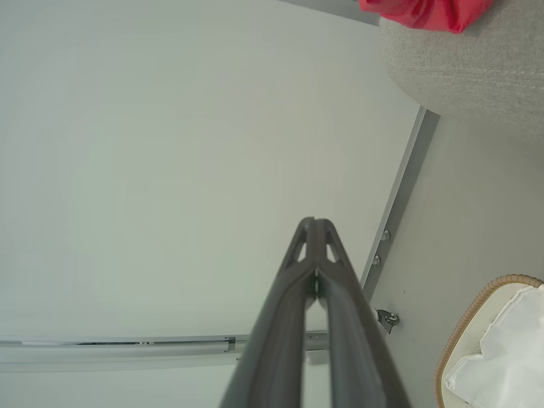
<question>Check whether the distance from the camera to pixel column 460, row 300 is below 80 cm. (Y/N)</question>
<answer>Y</answer>
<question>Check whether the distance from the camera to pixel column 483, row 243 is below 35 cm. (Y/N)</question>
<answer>N</answer>
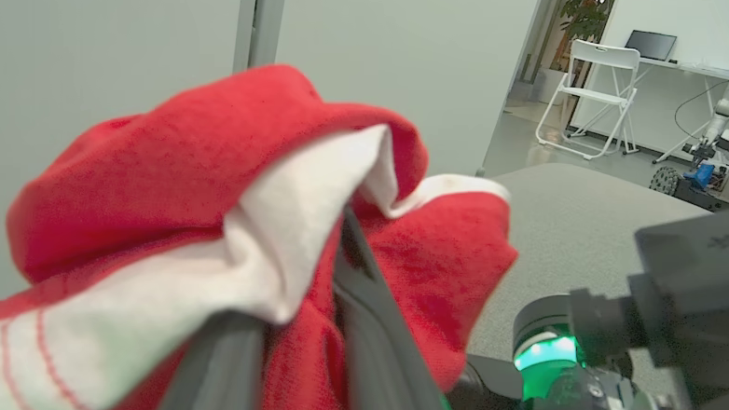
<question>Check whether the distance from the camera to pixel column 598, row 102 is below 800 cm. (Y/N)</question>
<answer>Y</answer>
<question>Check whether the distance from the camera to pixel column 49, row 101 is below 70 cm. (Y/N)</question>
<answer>Y</answer>
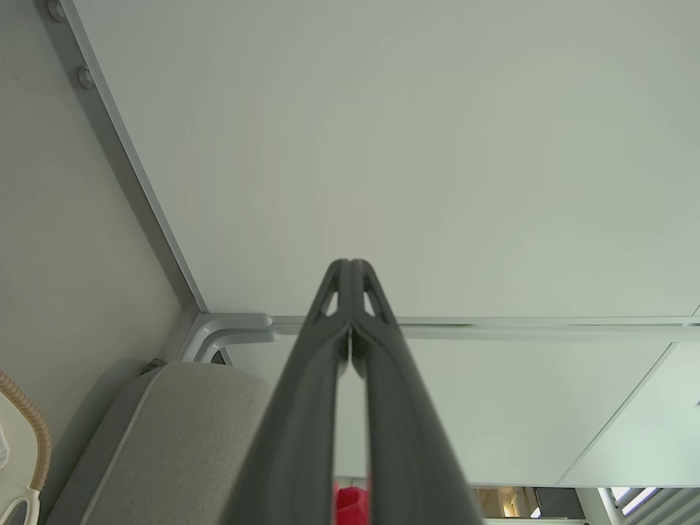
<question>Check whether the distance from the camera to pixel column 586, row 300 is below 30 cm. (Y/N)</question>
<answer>N</answer>
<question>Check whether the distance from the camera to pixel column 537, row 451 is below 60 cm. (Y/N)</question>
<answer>N</answer>
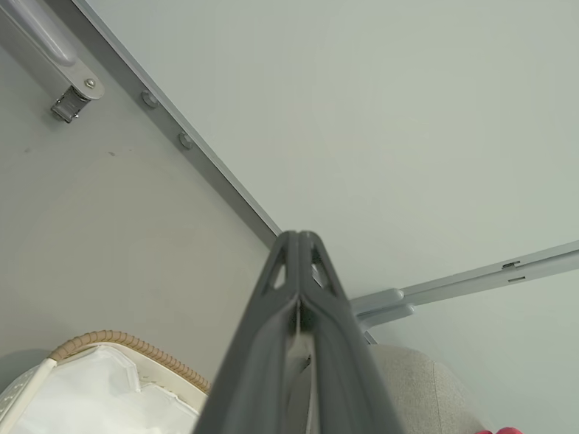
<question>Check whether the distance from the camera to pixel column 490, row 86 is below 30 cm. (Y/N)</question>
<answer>N</answer>
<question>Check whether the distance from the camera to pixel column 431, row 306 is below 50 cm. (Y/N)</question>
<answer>N</answer>
